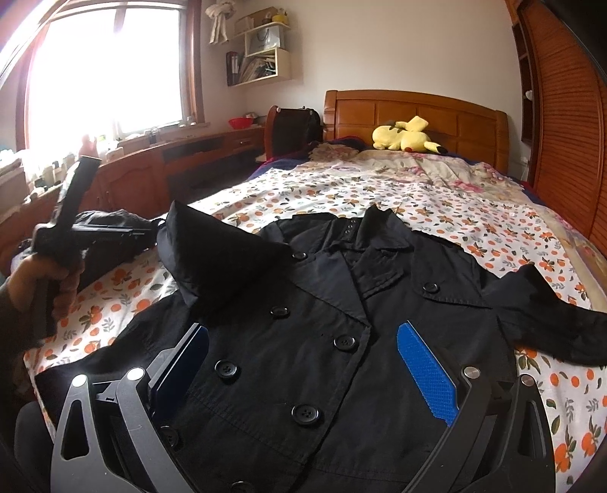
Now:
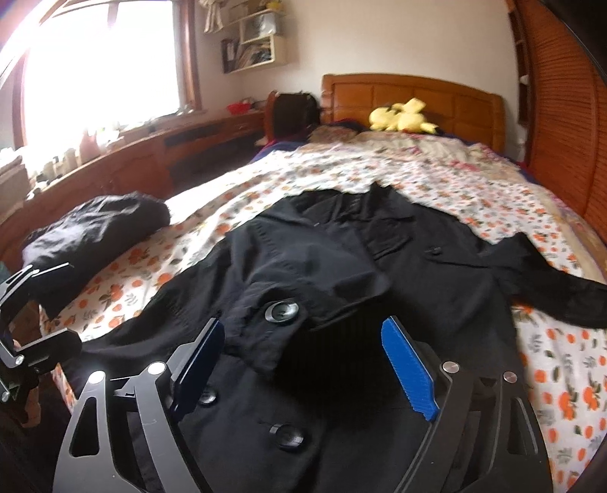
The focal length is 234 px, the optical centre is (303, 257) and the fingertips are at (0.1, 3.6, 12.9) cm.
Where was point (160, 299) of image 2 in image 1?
[132, 331]
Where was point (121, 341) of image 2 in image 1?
[94, 369]
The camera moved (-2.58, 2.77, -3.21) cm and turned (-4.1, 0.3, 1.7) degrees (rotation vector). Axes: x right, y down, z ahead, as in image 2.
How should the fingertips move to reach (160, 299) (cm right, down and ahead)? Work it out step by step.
Match in image 1: (132, 331)
Lens distortion: too large to triangulate
Depth ≈ 26.4 cm
Right of the camera ≈ -18.9 cm
Down from the camera ≈ 5.6 cm
From the fingertips = (right, down, depth) - fingertips = (-18.9, 5.6, 26.4) - (0.1, 3.6, 12.9) = (-19.0, 2.0, 13.5) cm
Between the fingers? no
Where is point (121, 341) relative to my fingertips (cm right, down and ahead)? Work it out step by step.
Match in image 1: (94, 369)
Lens distortion: too large to triangulate
Depth ≈ 21.0 cm
Right of the camera ≈ -22.5 cm
Down from the camera ≈ 10.3 cm
From the fingertips = (right, down, depth) - fingertips = (-22.5, 10.3, 21.0) - (0.1, 3.6, 12.9) = (-22.6, 6.7, 8.1) cm
Between the fingers? no
